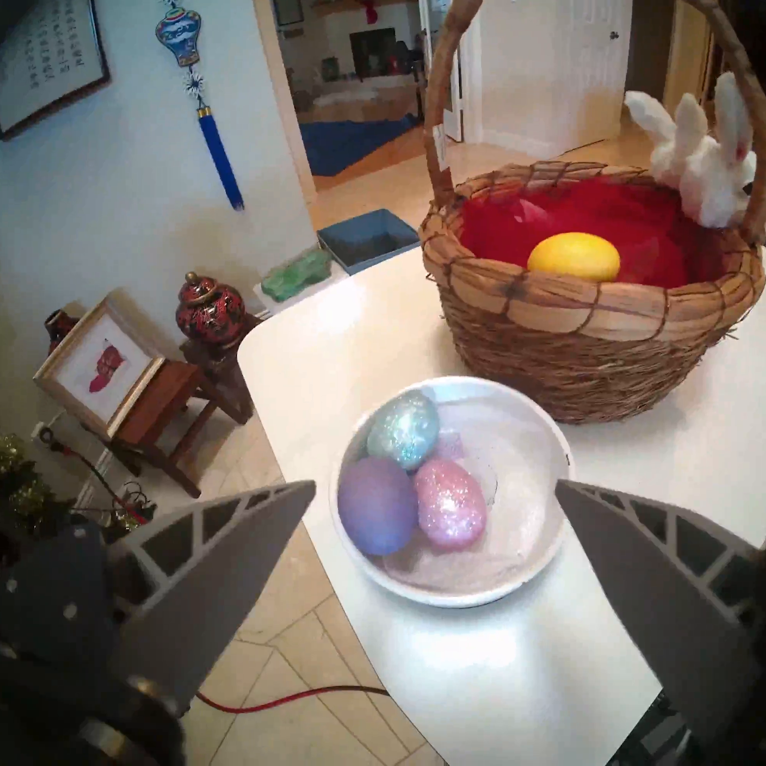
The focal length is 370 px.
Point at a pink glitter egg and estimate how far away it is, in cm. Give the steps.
Location: (449, 495)
Edges: (445, 459), (457, 549)
Apparent size = √((457 - 445)² + (549 - 459)²) = 91 px
Physical size ≈ 4.9 cm
Depth = focal length · physical size / apparent size = 370 · 4.9 / 91 = 19.9 cm
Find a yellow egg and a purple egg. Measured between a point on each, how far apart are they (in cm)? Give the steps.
Yellow egg: at (573, 253), depth ≈ 21.1 cm
Purple egg: at (377, 498), depth ≈ 18.0 cm
Gap in the image plane ≈ 17.0 cm
Depth gap = 21.1 - 18.0 = 3.1 cm
Straight-line distance = √(gap in the image plane² + depth gap²) = √(17.0² + 3.1²) = 17.3 cm
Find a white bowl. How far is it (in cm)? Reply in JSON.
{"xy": [508, 434], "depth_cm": 25.2}
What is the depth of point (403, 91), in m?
4.037
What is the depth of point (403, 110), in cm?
401.3
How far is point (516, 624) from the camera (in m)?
0.199
